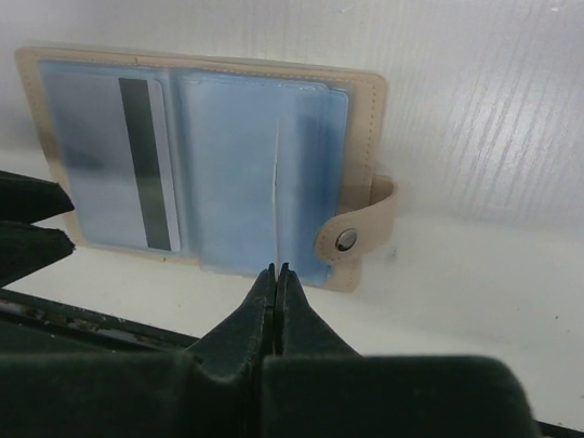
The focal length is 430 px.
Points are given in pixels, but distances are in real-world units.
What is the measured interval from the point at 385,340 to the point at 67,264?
0.620 feet

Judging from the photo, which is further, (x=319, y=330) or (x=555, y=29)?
(x=555, y=29)

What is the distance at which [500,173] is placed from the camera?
0.17 meters

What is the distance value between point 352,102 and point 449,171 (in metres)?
0.05

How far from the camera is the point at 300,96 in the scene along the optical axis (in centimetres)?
16.5

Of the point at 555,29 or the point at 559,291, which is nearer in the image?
the point at 555,29

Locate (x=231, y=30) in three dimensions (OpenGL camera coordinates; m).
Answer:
(-0.023, 0.073, -0.164)

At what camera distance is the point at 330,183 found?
0.18 meters

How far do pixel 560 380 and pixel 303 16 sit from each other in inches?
8.29

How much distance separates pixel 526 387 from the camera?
8.55 inches

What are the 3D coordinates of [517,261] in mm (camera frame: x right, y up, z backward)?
(99, -18, -183)

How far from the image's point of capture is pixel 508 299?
0.19 meters

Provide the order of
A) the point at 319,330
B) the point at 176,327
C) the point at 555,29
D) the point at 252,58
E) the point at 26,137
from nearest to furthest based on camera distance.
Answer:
the point at 319,330 → the point at 555,29 → the point at 252,58 → the point at 26,137 → the point at 176,327

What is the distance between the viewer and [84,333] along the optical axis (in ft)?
0.94

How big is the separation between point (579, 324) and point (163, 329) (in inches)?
8.79

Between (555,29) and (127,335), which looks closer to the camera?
(555,29)

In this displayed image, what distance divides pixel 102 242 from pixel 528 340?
8.74 inches

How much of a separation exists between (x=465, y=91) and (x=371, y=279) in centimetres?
9.5

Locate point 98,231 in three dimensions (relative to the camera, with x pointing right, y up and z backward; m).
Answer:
(-0.101, -0.007, -0.223)

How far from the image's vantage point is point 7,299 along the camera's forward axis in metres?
0.29

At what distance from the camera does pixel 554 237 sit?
17.4 cm

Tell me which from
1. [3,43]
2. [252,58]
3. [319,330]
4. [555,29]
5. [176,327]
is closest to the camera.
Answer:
[319,330]

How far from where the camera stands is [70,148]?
0.658ft
